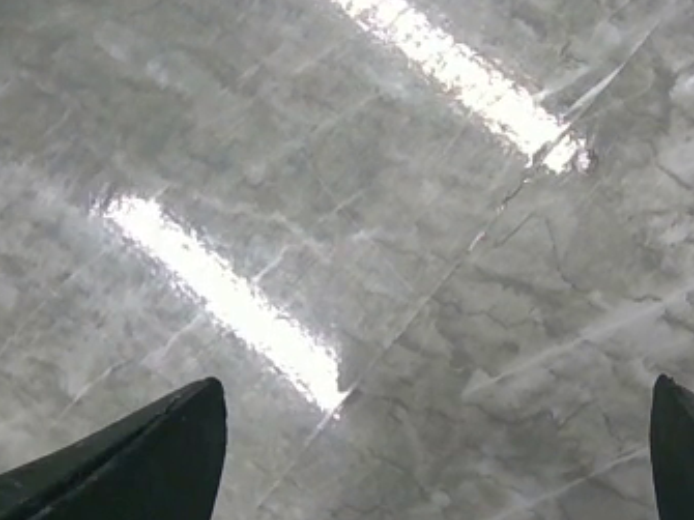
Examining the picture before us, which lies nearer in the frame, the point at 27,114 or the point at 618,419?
the point at 618,419

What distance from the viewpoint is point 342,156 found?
0.195 m

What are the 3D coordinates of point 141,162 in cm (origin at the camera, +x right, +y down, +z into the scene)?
(-4.9, -2.3, 20.9)

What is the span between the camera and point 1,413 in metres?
0.217

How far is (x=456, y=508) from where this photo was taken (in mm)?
184

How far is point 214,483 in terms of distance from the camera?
14.7cm

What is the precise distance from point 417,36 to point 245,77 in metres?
0.043

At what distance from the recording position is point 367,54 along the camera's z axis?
0.194m

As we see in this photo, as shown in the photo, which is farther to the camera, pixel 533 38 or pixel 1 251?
pixel 1 251

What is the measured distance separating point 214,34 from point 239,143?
0.027 meters

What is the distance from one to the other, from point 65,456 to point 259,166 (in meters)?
0.104

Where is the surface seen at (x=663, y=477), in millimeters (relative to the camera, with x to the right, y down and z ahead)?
(53, 37, 130)

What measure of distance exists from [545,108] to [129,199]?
0.338ft

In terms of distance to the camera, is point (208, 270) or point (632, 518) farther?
point (208, 270)

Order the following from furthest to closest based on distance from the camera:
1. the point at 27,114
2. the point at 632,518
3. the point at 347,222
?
the point at 27,114 → the point at 347,222 → the point at 632,518

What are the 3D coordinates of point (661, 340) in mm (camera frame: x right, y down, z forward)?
(70, 18, 173)

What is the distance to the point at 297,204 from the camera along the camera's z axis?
197mm

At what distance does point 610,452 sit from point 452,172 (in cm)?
7.3

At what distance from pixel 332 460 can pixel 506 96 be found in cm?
9.4

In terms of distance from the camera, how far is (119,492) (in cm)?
10.8

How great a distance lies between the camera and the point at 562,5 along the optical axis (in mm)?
182

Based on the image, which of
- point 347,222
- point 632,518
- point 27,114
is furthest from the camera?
point 27,114

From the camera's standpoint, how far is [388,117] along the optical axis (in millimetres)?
192
